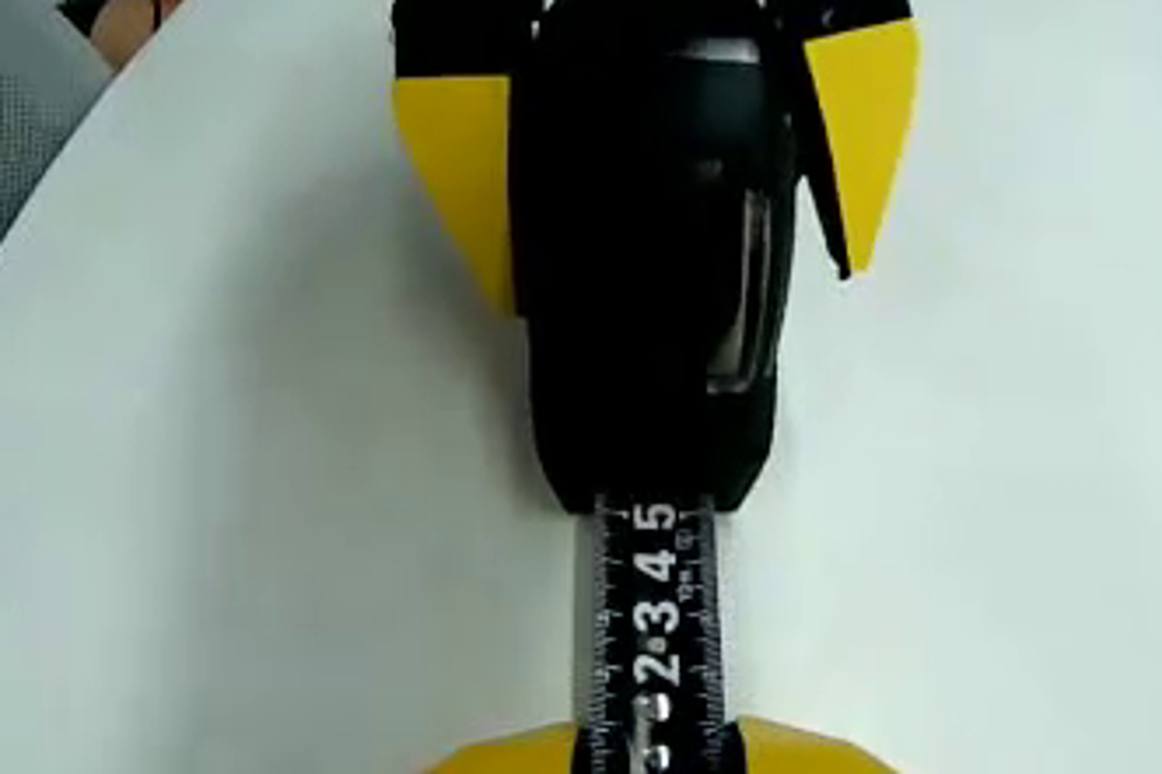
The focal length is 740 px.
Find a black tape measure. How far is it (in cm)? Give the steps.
Location: (656, 614)
Opposite edges: (593, 647), (719, 647)
Span in the image = 719 − 593 = 126 px
True span ≈ 2.2 cm
Distance from the camera = focal length × true span ÷ span in the image = 740 × 2.2 ÷ 126 = 12.9 cm
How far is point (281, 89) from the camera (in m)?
0.256
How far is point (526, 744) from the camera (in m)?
0.095
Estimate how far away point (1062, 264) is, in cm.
19.9
